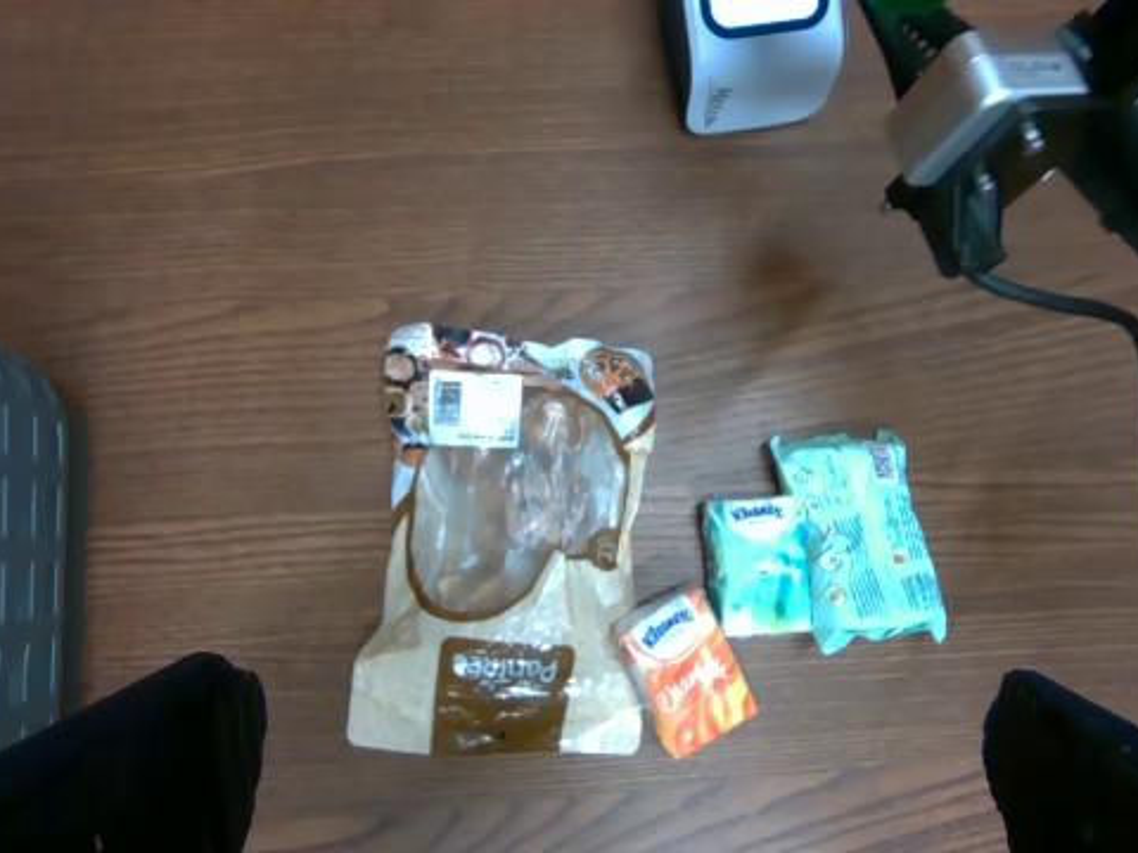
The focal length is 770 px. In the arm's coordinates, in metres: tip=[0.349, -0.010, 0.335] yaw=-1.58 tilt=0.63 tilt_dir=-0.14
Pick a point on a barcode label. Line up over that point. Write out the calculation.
Barcode label: pixel (472, 399)
Where the gripper would land: (564, 591)
Gap right in the image: about -0.050 m
Gap up in the image: about 0.100 m
Image right, in the arm's axes = (cos(yaw), sin(yaw)) = (cos(-1.58), sin(-1.58)) = (-0.009, -1.000)
Image up, in the arm's axes = (-sin(yaw), cos(yaw)) = (1.000, -0.009)
Move = gap right * image right + gap up * image up = -0.050 * (-0.009, -1.000) + 0.100 * (1.000, -0.009) = (0.100, 0.049) m
Goal = tip + move = (0.349, -0.010) + (0.100, 0.049) = (0.449, 0.039) m
Distance to move = sqrt(0.100^2 + 0.049^2) = 0.111 m
Lined up to begin with (within 0.02 m)? 0.111 >= 0.02, so no
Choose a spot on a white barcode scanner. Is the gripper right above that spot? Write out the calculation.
White barcode scanner: pixel (752, 48)
Where the gripper would land: (564, 591)
Gap right in the image: about 0.095 m
Gap up in the image: about 0.293 m
Image right, in the arm's axes = (cos(yaw), sin(yaw)) = (cos(-1.58), sin(-1.58)) = (-0.009, -1.000)
Image up, in the arm's axes = (-sin(yaw), cos(yaw)) = (1.000, -0.009)
Move = gap right * image right + gap up * image up = 0.095 * (-0.009, -1.000) + 0.293 * (1.000, -0.009) = (0.292, -0.098) m
Goal = tip + move = (0.349, -0.010) + (0.292, -0.098) = (0.641, -0.108) m
Distance to move = sqrt(0.292^2 + (-0.098)^2) = 0.308 m
Lined up (within 0.02 m)? 0.308 >= 0.02, so no
